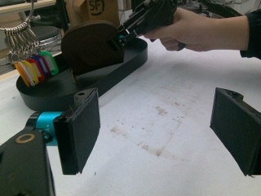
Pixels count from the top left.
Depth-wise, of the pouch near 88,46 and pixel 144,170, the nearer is pixel 144,170.
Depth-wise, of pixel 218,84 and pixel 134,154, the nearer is pixel 134,154.
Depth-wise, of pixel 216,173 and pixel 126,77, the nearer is pixel 216,173.
